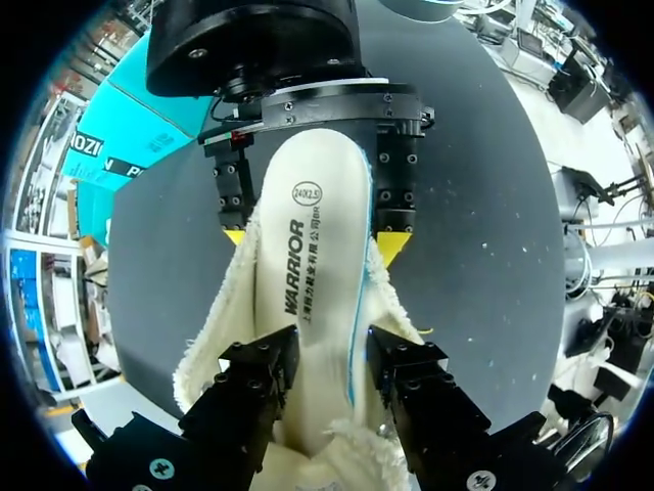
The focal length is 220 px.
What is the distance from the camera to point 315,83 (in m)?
0.077

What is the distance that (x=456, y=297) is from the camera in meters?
0.137

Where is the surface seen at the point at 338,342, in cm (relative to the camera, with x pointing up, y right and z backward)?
(-4.8, 0.3, -10.8)

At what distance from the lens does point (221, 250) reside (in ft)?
0.582

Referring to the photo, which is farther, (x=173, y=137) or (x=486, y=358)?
(x=173, y=137)

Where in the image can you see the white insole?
[308,257]

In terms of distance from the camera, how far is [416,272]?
0.473ft

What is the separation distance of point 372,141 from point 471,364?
0.197 meters

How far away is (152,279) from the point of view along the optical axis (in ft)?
0.652

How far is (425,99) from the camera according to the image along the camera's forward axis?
0.152m

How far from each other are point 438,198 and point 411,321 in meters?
0.092

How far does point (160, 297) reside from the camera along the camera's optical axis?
0.634 ft

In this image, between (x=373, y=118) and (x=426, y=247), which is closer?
(x=373, y=118)

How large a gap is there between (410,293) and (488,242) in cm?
7.5

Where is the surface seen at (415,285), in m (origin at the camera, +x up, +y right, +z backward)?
(-0.024, 0.058, -0.144)

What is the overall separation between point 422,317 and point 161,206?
303mm

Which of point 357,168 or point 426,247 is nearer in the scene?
point 357,168

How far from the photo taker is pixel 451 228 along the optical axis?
141mm
